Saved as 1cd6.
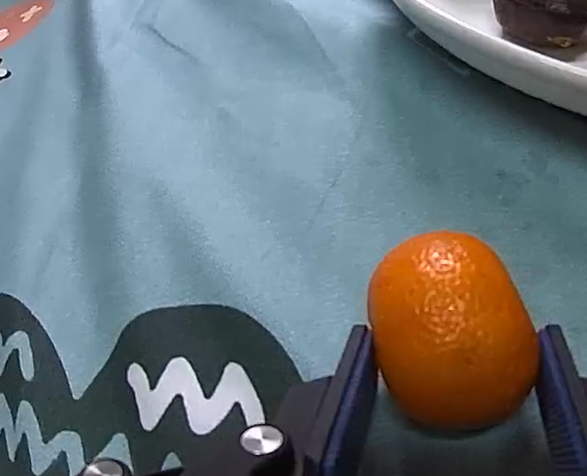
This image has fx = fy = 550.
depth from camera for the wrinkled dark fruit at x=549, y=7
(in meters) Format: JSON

{"estimate_m": 0.170}

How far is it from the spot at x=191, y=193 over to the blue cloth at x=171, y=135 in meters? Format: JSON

{"estimate_m": 0.034}

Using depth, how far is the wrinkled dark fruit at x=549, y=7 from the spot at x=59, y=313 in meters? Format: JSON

{"estimate_m": 0.202}

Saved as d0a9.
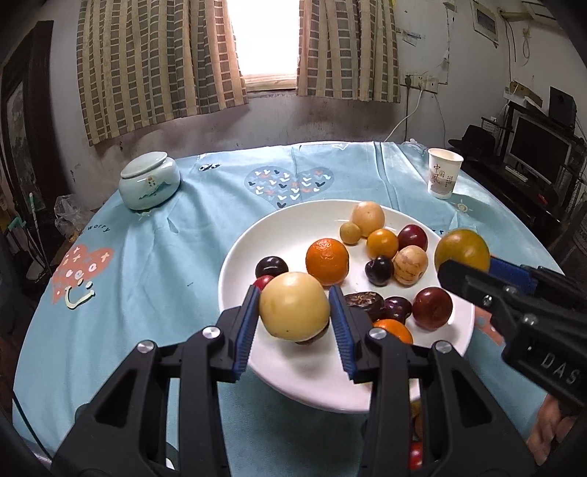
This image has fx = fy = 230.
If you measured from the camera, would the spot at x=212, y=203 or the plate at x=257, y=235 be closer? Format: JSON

{"estimate": "plate at x=257, y=235"}

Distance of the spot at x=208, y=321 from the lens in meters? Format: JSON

{"estimate_m": 0.199}

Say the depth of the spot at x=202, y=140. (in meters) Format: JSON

{"estimate_m": 0.945}

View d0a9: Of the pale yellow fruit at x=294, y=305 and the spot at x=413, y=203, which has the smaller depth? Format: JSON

{"estimate": "pale yellow fruit at x=294, y=305"}

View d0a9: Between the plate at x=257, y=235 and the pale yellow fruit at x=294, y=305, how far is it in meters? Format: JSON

{"estimate_m": 0.162}

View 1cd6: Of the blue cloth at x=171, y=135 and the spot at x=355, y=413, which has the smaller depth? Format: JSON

{"estimate": "spot at x=355, y=413"}

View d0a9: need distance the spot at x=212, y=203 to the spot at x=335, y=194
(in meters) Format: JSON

{"estimate_m": 0.208}

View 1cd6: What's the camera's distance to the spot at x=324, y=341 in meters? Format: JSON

{"estimate_m": 0.145}

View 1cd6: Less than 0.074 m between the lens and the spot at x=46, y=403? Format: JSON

{"estimate": false}

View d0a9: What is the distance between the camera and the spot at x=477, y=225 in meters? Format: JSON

{"estimate_m": 0.285}

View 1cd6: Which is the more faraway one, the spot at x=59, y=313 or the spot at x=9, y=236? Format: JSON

{"estimate": "spot at x=9, y=236"}

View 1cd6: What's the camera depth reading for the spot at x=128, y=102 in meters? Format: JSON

{"estimate_m": 0.227}

